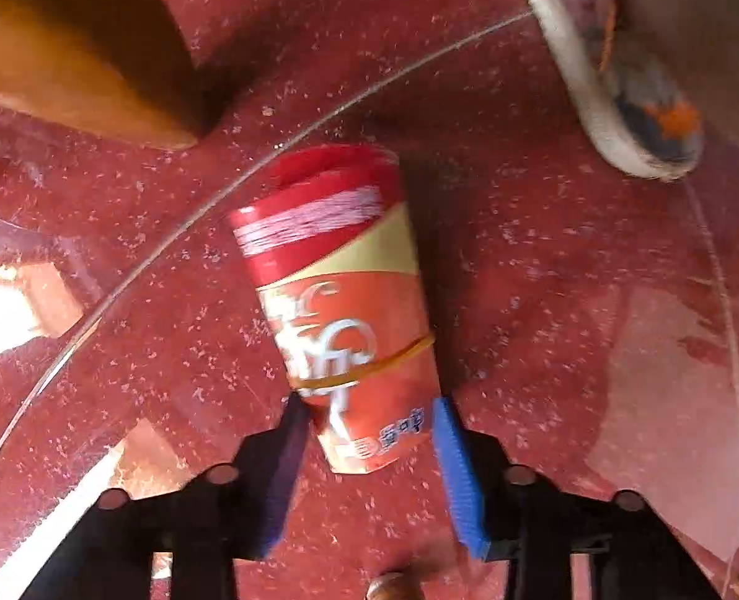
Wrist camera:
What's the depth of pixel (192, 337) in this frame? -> 12.4 centimeters or so.
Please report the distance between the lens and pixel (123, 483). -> I'd estimate 13.3 centimeters.
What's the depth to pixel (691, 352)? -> Estimated at 15.3 centimeters.
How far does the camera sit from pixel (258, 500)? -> Looks like 7.3 centimeters.
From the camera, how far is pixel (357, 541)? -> That's 14.6 centimeters.
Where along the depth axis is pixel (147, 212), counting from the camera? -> Pixel (147, 212) sits about 11.7 centimeters away.
